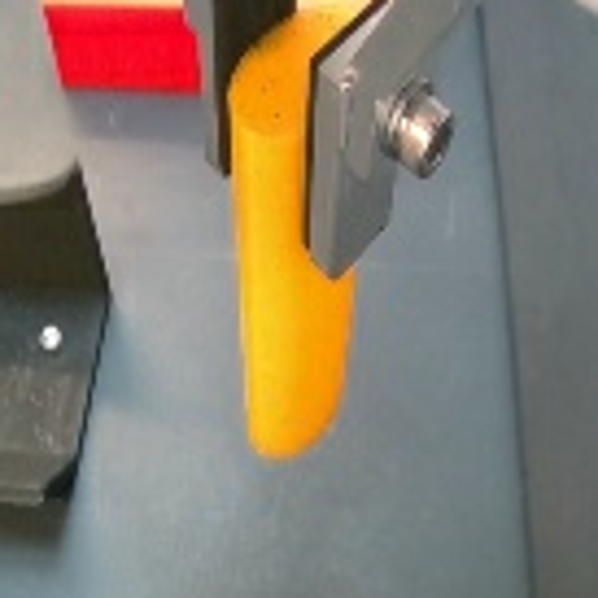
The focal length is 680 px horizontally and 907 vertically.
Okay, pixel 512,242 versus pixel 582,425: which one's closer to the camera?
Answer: pixel 582,425
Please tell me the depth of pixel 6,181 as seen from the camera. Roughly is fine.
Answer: 15 in
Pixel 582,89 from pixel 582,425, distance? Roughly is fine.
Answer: 6 in
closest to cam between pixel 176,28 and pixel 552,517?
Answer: pixel 552,517
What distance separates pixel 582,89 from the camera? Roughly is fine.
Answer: 14 in
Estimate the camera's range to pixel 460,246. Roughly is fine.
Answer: 15 in
